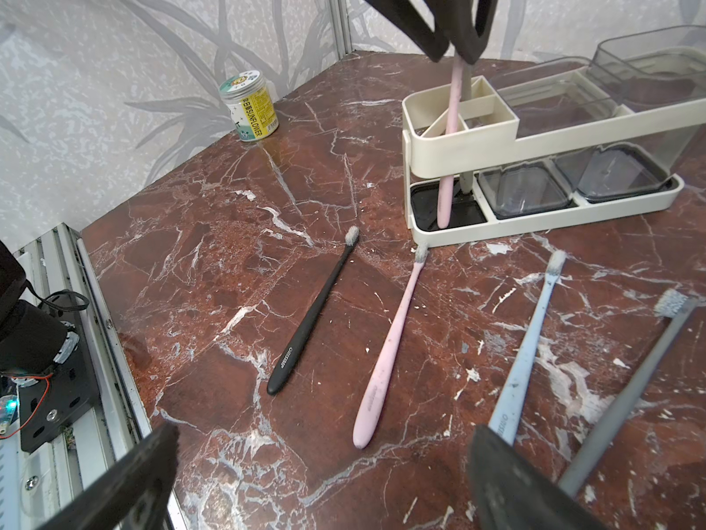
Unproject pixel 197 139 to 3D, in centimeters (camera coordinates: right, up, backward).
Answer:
(-33.8, 25.2, -61.0)

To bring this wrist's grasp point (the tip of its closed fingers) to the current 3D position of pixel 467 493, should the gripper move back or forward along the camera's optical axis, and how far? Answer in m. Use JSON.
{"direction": "forward", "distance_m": 0.101}

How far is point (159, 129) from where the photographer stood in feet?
1.81

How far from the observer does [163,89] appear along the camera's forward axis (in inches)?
20.92

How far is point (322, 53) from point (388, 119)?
0.39 m

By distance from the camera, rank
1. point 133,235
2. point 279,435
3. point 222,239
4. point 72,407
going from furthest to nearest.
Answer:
point 133,235 → point 222,239 → point 72,407 → point 279,435

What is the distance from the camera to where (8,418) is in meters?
0.26

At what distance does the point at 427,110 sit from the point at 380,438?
27.0cm

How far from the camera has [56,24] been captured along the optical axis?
0.40m

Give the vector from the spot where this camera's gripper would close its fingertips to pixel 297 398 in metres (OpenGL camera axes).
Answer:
(-0.037, -0.053, -0.150)

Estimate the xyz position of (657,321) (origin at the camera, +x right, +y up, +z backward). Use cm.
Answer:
(22.0, -3.9, -24.5)

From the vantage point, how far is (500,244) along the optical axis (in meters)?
0.31

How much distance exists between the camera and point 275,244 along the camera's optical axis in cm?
36.4

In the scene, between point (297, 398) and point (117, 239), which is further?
point (117, 239)

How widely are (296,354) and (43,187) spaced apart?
563mm

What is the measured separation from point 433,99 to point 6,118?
621 mm

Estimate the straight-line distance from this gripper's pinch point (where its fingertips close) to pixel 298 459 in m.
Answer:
0.15

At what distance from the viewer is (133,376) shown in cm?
28.0

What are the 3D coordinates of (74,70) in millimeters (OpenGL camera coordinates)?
(-451, 295, -434)

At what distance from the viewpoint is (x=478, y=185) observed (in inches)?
13.30

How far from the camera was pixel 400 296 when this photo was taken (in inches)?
11.45

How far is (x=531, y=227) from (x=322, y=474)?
10.87 inches

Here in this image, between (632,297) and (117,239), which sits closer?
(632,297)

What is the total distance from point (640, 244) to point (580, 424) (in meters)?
0.17

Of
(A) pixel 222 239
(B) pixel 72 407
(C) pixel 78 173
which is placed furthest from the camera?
(C) pixel 78 173

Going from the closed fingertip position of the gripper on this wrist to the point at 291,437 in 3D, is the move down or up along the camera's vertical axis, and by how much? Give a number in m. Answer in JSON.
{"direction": "down", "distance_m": 0.074}

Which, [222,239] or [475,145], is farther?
[222,239]
